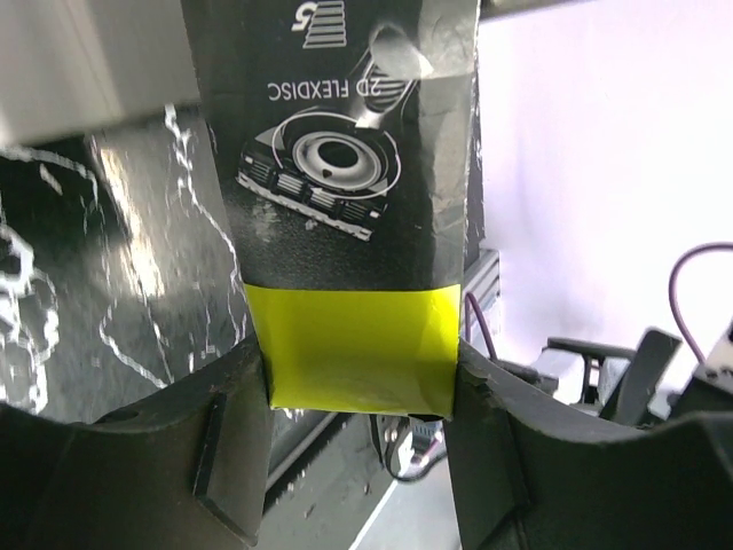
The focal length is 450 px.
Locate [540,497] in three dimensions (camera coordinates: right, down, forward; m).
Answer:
(0.025, 0.032, 0.065)

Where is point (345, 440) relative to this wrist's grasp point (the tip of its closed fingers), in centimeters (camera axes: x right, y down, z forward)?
(-1.8, 12.1, 23.7)

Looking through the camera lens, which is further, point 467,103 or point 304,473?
point 304,473

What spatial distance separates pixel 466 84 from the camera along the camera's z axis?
84 mm

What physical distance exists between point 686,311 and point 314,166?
0.698m

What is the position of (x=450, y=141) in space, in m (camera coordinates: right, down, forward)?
(0.016, -0.027, 0.089)

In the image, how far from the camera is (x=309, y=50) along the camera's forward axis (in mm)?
82

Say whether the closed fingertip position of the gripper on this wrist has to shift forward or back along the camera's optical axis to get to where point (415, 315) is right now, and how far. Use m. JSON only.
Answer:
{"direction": "back", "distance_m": 0.043}

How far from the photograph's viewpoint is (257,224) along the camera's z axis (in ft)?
0.324

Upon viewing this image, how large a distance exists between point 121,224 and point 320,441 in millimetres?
235

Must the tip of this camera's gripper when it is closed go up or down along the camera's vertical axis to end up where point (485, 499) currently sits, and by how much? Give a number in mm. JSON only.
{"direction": "down", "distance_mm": 26}

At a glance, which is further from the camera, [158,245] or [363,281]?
[158,245]

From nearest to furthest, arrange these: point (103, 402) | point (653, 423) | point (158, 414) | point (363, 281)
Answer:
1. point (158, 414)
2. point (363, 281)
3. point (103, 402)
4. point (653, 423)

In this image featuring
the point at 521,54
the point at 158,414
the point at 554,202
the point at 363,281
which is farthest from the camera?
the point at 554,202

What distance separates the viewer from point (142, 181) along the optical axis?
0.705 feet

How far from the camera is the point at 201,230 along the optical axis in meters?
0.246

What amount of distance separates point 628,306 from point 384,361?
0.664 m

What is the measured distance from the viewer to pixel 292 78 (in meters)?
0.084

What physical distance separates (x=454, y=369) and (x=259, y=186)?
65mm

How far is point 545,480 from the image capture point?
0.063 metres

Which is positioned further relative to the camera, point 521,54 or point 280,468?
point 521,54

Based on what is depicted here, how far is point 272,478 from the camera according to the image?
322 mm

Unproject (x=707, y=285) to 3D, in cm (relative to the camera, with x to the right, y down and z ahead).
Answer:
(45.3, 0.9, 59.0)

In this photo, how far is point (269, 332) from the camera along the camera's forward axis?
0.112m

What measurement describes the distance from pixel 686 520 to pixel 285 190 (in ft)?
0.270

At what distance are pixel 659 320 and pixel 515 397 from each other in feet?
2.235

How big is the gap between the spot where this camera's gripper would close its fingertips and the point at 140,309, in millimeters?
132
